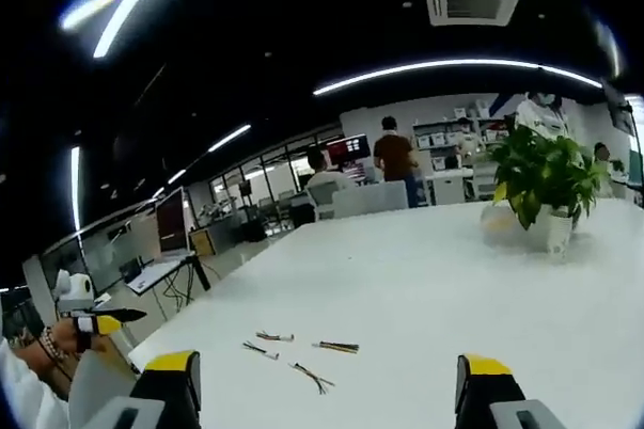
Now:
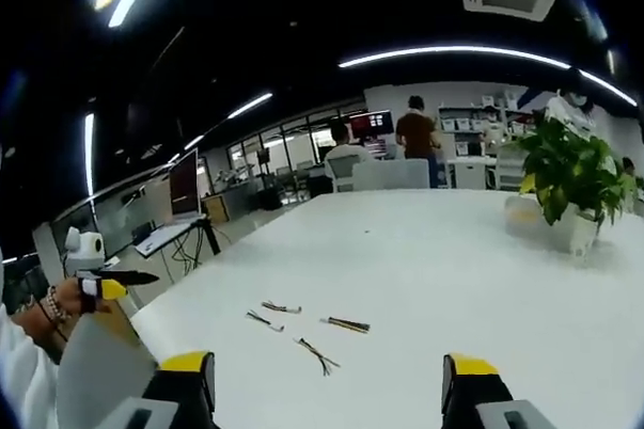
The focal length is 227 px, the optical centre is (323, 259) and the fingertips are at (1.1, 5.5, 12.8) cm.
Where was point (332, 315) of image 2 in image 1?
[323, 339]
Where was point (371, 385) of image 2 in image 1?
[364, 399]
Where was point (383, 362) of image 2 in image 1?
[374, 377]
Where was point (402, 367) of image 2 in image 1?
[392, 380]
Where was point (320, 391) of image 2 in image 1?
[318, 408]
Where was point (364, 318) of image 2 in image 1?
[353, 340]
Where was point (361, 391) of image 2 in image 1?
[356, 405]
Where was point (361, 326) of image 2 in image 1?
[351, 346]
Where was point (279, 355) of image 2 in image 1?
[275, 381]
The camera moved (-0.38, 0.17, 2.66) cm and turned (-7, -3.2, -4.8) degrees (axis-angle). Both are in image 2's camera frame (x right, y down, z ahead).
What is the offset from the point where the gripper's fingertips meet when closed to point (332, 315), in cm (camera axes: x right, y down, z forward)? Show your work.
In image 1: (323, 339)
Lens distortion: small
With the camera's turn undone = (323, 339) rotated by (7, 3.2, 4.8) degrees = (330, 309)
Disparity in y = 309 - 315 = -6 px, too small to triangulate
Estimated depth ≈ 36.9 cm
Right of the camera ≈ 1.6 cm
Down from the camera ≈ 9.4 cm
Offset = (right, down, depth) - fingertips = (1.6, 9.4, 36.9) - (1.1, 5.5, 12.8) = (0.5, 3.9, 24.1) cm
Is that point where the fingertips would close? no
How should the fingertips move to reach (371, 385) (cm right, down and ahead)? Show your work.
In image 1: (364, 399)
Lens distortion: too large to triangulate
Estimated depth ≈ 23.5 cm
Right of the camera ≈ 5.7 cm
Down from the camera ≈ 15.0 cm
Offset = (right, down, depth) - fingertips = (5.7, 15.0, 23.5) - (1.1, 5.5, 12.8) = (4.6, 9.5, 10.7) cm
Is that point where the fingertips would close? no
